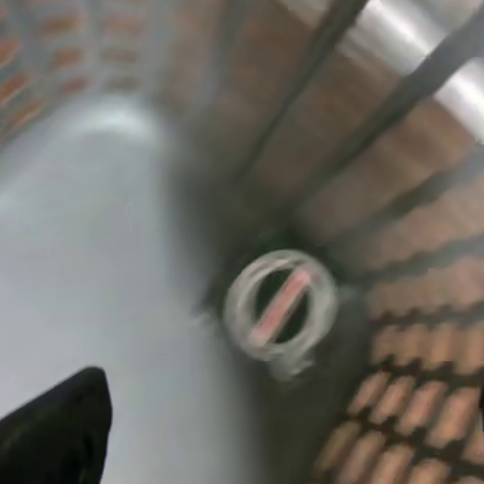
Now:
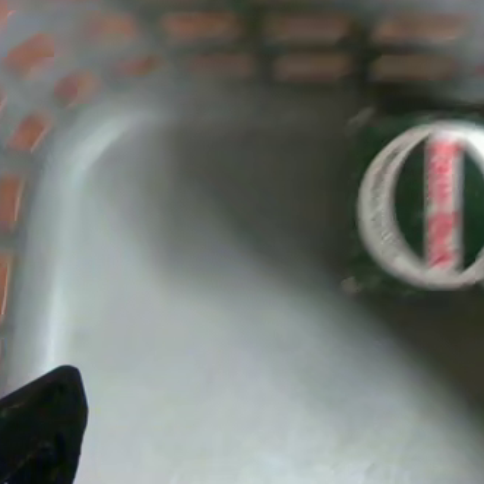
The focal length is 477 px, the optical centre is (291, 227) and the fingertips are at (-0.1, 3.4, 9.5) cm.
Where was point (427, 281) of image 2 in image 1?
[243, 345]
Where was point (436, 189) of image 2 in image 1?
[282, 297]
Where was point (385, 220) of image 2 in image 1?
[246, 295]
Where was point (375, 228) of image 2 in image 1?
[239, 295]
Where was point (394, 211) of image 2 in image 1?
[255, 293]
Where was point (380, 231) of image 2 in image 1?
[240, 299]
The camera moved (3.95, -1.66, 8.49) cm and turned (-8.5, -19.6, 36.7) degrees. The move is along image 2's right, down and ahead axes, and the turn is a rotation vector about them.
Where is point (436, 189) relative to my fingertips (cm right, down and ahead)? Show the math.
In image 1: (282, 297)
Lens distortion: small
Corrected for the turn = (282, 297) rotated by (8.5, 19.6, -36.7) degrees = (463, 170)
Parallax in x = 463 - 436 = 27 px
Pixels from centre = 463 - 291 = 172 px
Depth = (focal length * move right - pixels from centre * move ahead) / parallax = (477 * 3.95 - 172 * 8.49) / 27 = (1884.15 - 1460.28) / 27 = 423.87 / 27 = 15.7 cm
Right of the camera = (x - centre x) * depth / focal length = (436 - 291) * 15.7 / 477 = 4.8 cm
Down from the camera = (y - centre y) * depth / focal length = (189 - 227) * 15.7 / 477 = -1.3 cm
Offset = (right, down, depth) - fingertips = (4.8, -1.3, 15.7) - (-0.1, 3.4, 9.5) = (4.9, -4.7, 6.2) cm
Is that point where the fingertips would close? no
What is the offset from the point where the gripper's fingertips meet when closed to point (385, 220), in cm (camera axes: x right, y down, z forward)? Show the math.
In image 1: (246, 295)
Lens distortion: small
Corrected for the turn = (246, 295) rotated by (8.5, 19.6, -36.7) degrees = (430, 191)
Parallax in x = 430 - 385 = 45 px
Pixels from centre = 430 - 291 = 139 px
Depth = (focal length * move right - pixels from centre * move ahead) / parallax = (477 * 3.95 - 139 * 8.49) / 45 = (1884.15 - 1180.11) / 45 = 704.04 / 45 = 15.6 cm
Right of the camera = (x - centre x) * depth / focal length = (385 - 291) * 15.6 / 477 = 3.1 cm
Down from the camera = (y - centre y) * depth / focal length = (220 - 227) * 15.6 / 477 = -0.2 cm
Offset = (right, down, depth) - fingertips = (3.1, -0.2, 15.6) - (-0.1, 3.4, 9.5) = (3.2, -3.6, 6.1) cm
Is that point where the fingertips would close? no
